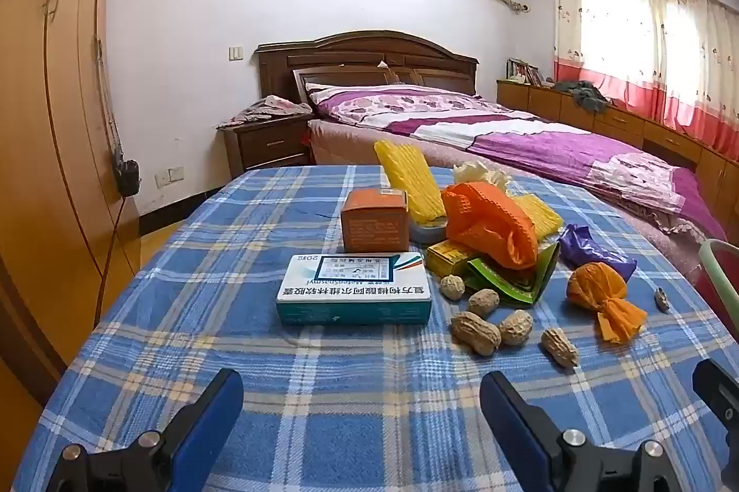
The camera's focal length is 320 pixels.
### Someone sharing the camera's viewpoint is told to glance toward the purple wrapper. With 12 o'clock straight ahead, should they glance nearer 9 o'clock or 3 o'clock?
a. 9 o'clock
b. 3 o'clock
b.

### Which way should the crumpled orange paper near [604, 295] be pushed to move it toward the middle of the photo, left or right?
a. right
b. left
b.

